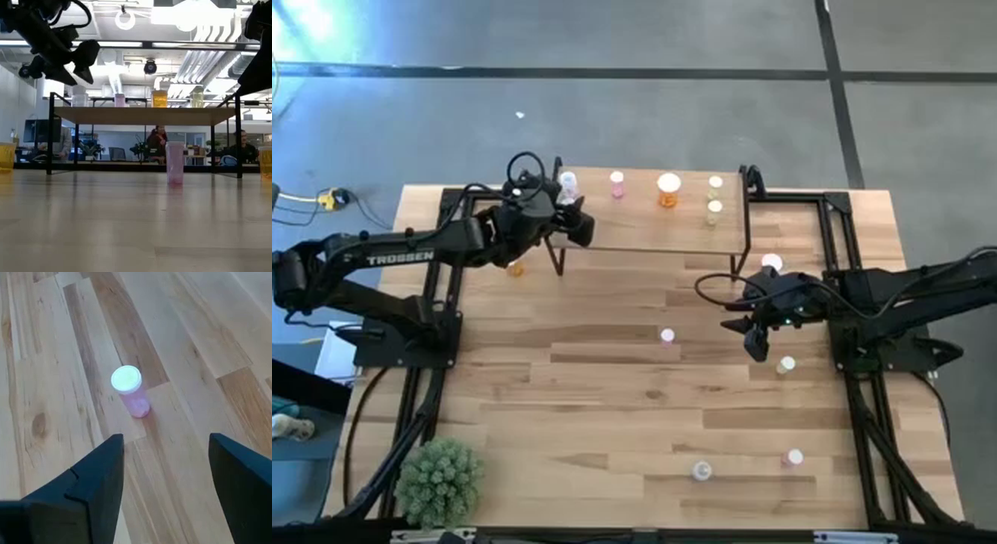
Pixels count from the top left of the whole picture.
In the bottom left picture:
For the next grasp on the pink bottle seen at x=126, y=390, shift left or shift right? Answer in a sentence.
In the photo, the pink bottle seen at x=126, y=390 is found to the left of the gripper.

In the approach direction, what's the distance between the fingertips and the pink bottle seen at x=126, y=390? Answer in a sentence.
Only counting the approach direction, the pink bottle seen at x=126, y=390 is forward of the fingertip plane by 123 millimeters.

